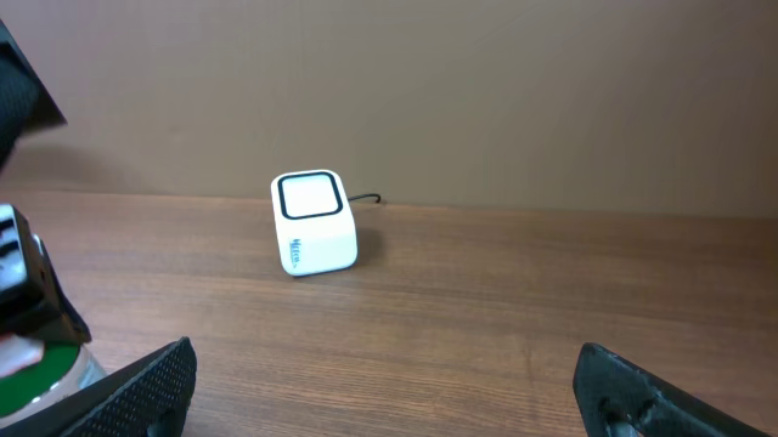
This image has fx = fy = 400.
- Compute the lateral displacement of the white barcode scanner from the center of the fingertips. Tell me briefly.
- 3.5 inches to the left, roughly.
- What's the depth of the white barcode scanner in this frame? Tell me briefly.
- 18.3 inches or so.
